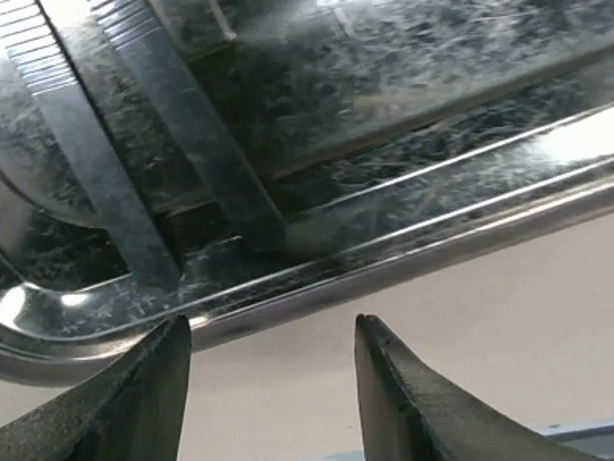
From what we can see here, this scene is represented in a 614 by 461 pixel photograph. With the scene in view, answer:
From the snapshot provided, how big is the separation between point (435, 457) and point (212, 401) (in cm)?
13.8

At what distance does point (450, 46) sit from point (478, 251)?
0.188 ft

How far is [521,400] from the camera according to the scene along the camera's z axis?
8.50 inches

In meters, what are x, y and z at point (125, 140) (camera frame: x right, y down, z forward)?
(-0.040, -0.020, 0.135)

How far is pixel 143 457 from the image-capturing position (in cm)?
10.3

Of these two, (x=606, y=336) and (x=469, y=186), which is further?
(x=606, y=336)

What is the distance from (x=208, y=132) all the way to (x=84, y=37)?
0.102 feet

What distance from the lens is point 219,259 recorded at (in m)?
0.157

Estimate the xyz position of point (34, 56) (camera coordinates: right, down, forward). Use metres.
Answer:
(-0.054, -0.034, 0.120)

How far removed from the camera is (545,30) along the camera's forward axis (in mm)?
129

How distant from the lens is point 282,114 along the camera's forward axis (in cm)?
13.5

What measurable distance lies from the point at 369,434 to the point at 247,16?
87 millimetres

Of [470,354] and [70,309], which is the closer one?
[70,309]

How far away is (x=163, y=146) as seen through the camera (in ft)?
0.447

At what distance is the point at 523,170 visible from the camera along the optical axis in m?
0.150

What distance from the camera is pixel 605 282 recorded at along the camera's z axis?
18.3 centimetres

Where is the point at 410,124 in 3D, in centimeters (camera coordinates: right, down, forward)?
(2.3, -2.4, 14.0)

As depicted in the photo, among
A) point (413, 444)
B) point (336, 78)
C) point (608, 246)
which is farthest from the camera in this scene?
point (608, 246)

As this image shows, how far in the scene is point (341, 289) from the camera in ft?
0.539

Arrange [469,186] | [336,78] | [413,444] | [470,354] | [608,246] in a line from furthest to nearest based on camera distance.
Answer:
1. [470,354]
2. [608,246]
3. [469,186]
4. [336,78]
5. [413,444]

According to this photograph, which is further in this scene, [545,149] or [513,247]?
[513,247]

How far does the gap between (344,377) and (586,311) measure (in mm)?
78

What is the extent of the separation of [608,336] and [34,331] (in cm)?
17.4
